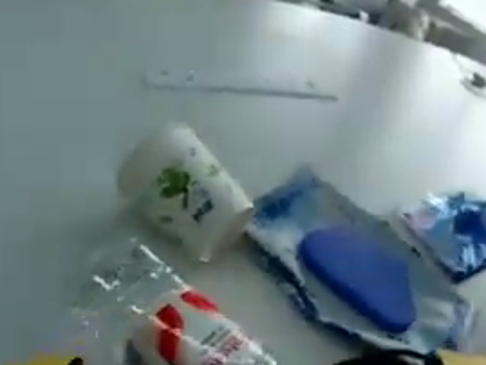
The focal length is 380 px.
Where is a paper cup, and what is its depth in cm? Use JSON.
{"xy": [174, 177], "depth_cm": 24.7}
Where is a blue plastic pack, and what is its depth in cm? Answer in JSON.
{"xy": [467, 223], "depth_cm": 37.3}
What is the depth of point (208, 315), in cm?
18.2
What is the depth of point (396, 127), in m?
0.555
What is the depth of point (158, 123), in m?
0.389
